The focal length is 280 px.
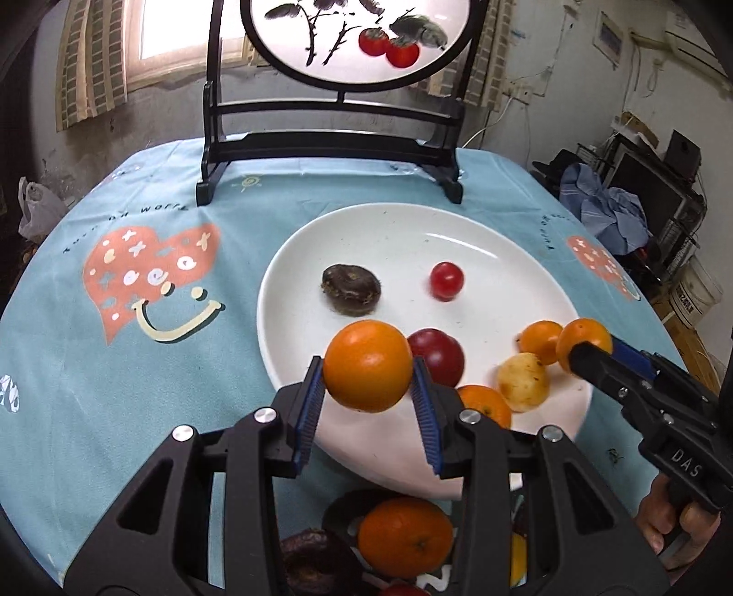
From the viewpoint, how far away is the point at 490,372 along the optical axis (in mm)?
184

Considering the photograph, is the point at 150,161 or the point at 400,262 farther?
the point at 150,161

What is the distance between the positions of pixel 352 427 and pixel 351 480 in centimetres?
3.1

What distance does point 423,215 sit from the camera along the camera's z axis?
0.275 meters

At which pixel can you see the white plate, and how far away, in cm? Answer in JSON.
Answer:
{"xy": [485, 238], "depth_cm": 26.8}

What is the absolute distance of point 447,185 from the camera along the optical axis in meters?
0.385

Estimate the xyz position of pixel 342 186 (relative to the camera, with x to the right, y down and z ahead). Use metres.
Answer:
(-0.031, -0.133, 0.343)

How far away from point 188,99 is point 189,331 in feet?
3.149

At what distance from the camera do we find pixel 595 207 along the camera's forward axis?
0.767 m

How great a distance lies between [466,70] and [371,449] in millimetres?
452

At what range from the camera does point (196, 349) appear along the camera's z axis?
162 mm

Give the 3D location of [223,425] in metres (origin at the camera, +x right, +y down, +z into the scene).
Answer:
(-0.082, 0.077, 0.134)

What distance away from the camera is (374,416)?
5.93 inches

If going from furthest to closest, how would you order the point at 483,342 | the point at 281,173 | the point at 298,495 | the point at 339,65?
1. the point at 281,173
2. the point at 339,65
3. the point at 483,342
4. the point at 298,495

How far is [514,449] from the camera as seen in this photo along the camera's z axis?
2.54 inches

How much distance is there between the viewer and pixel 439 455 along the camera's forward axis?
66 millimetres

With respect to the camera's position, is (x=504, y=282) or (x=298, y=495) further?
(x=504, y=282)

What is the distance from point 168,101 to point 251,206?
86.3 cm
